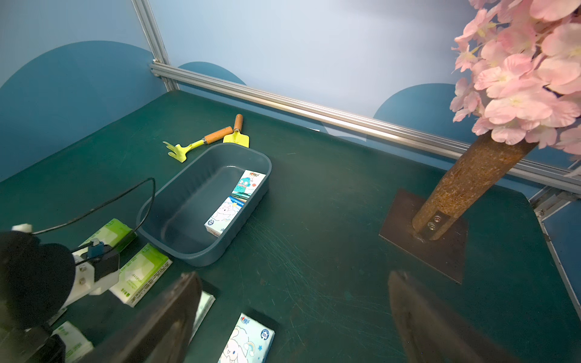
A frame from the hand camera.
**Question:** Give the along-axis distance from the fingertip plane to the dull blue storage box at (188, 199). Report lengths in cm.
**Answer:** 30.0 centimetres

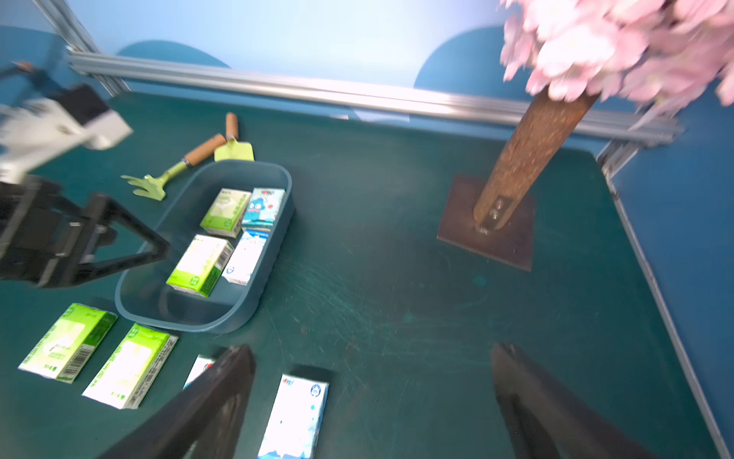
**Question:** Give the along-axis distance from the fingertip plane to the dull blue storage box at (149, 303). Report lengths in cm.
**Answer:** 19.3 centimetres

